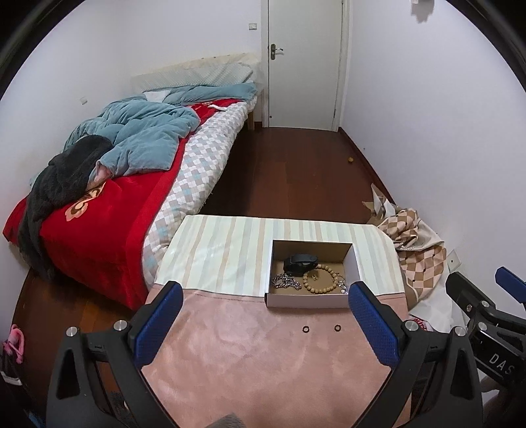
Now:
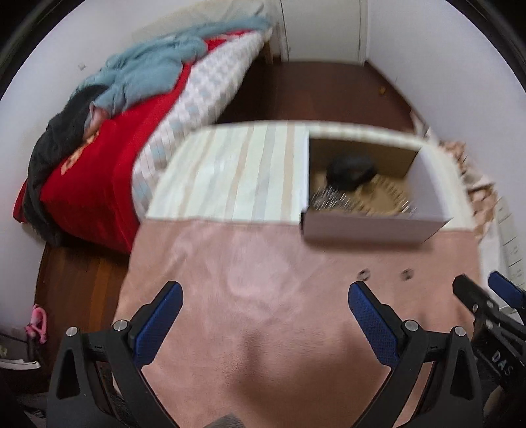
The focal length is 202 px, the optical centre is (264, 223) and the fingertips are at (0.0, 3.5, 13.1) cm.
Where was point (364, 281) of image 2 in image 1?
[306, 333]
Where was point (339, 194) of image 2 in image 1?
[292, 278]
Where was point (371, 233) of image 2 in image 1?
[310, 304]
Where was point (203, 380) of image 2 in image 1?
[202, 395]
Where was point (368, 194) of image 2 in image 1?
[312, 277]
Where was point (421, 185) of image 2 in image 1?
[351, 269]
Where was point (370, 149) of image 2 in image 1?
[316, 246]
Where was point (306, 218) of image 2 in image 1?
[268, 296]
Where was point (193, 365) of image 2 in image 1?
[195, 385]
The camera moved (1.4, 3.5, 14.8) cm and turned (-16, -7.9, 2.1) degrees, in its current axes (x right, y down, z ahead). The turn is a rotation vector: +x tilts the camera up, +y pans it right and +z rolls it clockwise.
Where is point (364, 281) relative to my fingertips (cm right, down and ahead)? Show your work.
Match in image 1: (306, 333)
Lens distortion: too large to triangulate
Depth ≈ 21.0 cm
Right of the camera ≈ 11.8 cm
Down from the camera ≈ 6.8 cm
Offset = (right, down, depth) - fingertips = (11.8, 6.8, 21.0) - (0.0, 3.5, 13.1) = (11.8, 3.3, 7.9) cm
Would closing now pinch that exact spot? no
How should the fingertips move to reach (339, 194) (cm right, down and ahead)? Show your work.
Match in image 1: (292, 278)
Lens distortion: too large to triangulate
Depth ≈ 26.4 cm
Right of the camera ≈ 10.4 cm
Down from the camera ≈ -4.0 cm
Offset = (right, down, depth) - fingertips = (10.4, -4.0, 26.4) - (0.0, 3.5, 13.1) = (10.4, -7.5, 13.3) cm
Would closing now pinch that exact spot? no
